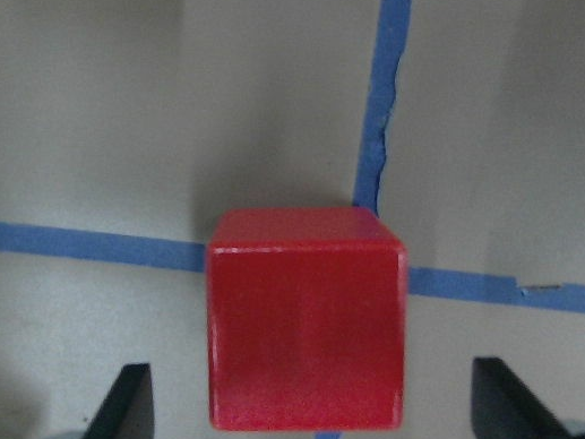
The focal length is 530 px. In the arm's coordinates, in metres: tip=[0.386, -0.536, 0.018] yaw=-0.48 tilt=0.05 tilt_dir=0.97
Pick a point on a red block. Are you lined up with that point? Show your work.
Red block: pixel (306, 283)
Where the gripper would land: (308, 371)
Offset right in the image ≈ -0.002 m
Offset up in the image ≈ 0.035 m
Image right, in the arm's axes = (cos(yaw), sin(yaw)) = (cos(-0.48), sin(-0.48)) = (0.887, -0.462)
Image up, in the arm's axes = (-sin(yaw), cos(yaw)) = (0.462, 0.887)
Move = offset right * image right + offset up * image up = -0.002 * (0.887, -0.462) + 0.035 * (0.462, 0.887) = (0.014, 0.032) m
Target = tip + move = (0.386, -0.536) + (0.014, 0.032) = (0.400, -0.504) m
Distance to move = sqrt(0.014^2 + 0.032^2) = 0.035 m
Lined up (within 0.02 m)? 0.035 >= 0.02, so no
